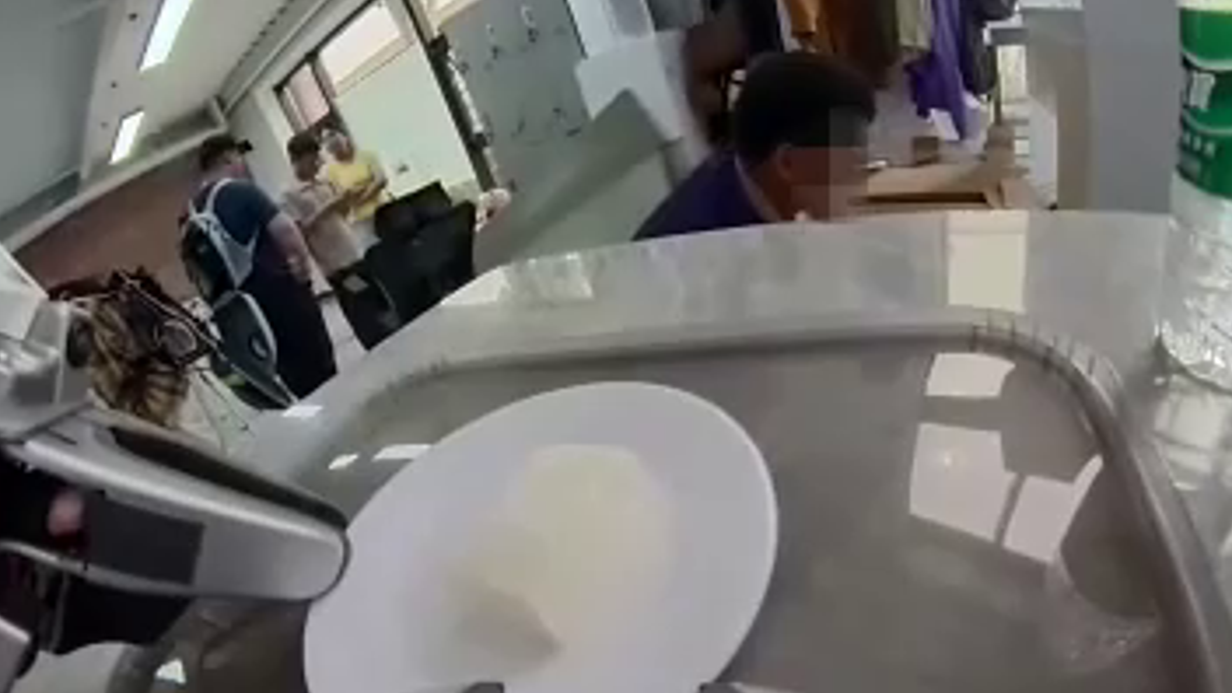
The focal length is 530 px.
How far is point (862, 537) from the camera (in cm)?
13.8
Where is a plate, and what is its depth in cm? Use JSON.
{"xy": [383, 635], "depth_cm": 15.9}
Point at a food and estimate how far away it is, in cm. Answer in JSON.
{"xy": [568, 547], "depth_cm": 17.1}
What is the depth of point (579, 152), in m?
2.724
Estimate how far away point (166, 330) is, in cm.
160.0
